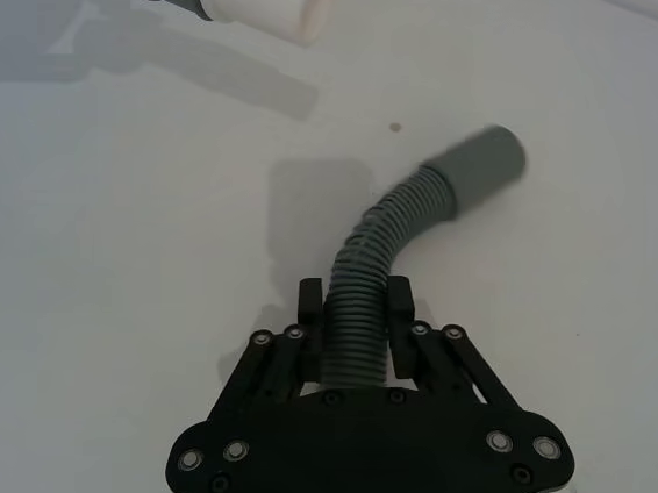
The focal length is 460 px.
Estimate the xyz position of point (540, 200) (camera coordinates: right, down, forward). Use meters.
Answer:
(0.105, -0.023, 0.224)

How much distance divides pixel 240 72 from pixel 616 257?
21.7 centimetres

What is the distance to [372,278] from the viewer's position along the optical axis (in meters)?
0.169

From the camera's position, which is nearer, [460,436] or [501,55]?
[460,436]

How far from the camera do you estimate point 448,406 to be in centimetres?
11.3

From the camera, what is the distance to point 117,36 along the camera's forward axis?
0.266 meters

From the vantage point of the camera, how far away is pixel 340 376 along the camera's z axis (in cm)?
15.6

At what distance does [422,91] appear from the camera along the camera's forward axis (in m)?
0.251

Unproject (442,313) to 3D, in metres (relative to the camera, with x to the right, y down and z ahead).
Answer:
(0.050, 0.029, 0.200)

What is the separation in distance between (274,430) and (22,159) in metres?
0.209

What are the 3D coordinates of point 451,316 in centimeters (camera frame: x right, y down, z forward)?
(5.4, 3.1, 20.0)

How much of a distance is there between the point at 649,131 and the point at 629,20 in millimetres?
90

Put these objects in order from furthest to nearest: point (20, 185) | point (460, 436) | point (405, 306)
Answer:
point (20, 185) > point (405, 306) > point (460, 436)

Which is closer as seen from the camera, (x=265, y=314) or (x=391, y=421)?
(x=391, y=421)

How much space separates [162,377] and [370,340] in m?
0.091

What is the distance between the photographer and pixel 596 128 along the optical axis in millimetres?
243

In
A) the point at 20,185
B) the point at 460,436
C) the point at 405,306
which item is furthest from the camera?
the point at 20,185

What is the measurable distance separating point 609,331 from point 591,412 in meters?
0.037

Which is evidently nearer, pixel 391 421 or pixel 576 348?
pixel 391 421

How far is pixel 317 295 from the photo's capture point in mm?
165

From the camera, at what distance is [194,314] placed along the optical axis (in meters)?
0.201

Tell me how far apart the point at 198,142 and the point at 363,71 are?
0.100 metres

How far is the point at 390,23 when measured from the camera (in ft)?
0.894
